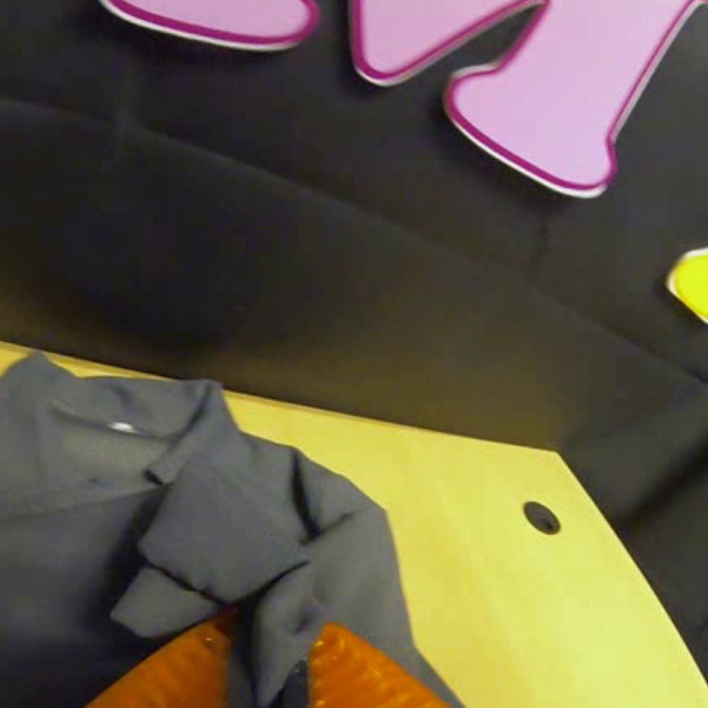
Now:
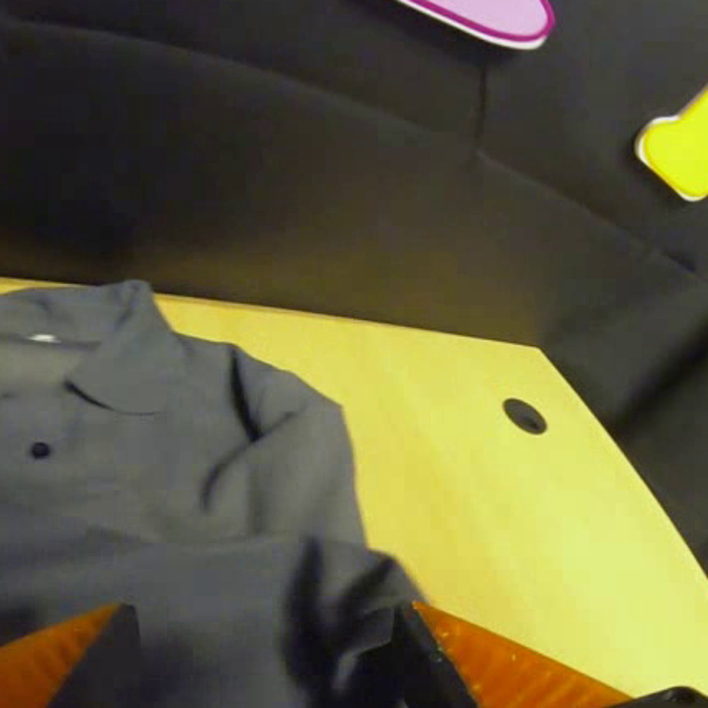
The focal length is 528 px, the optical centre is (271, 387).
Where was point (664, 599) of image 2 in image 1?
[653, 681]
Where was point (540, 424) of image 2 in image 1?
[555, 525]
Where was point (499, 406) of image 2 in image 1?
[519, 508]
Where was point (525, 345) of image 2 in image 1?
[546, 450]
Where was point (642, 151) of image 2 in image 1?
[673, 283]
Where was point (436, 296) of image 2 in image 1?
[473, 405]
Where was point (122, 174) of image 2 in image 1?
[215, 286]
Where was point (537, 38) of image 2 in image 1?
[598, 187]
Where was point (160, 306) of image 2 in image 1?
[229, 405]
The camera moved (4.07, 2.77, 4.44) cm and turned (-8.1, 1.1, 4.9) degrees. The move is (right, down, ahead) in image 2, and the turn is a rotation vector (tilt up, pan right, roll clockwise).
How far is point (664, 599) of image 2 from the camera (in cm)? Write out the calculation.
Same point in image 1: (653, 681)
Lens distortion: too large to triangulate
Depth by eye: about 31.6 cm
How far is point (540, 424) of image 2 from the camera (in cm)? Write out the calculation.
Same point in image 1: (555, 525)
Lens distortion: too large to triangulate
Depth by eye: about 46.1 cm
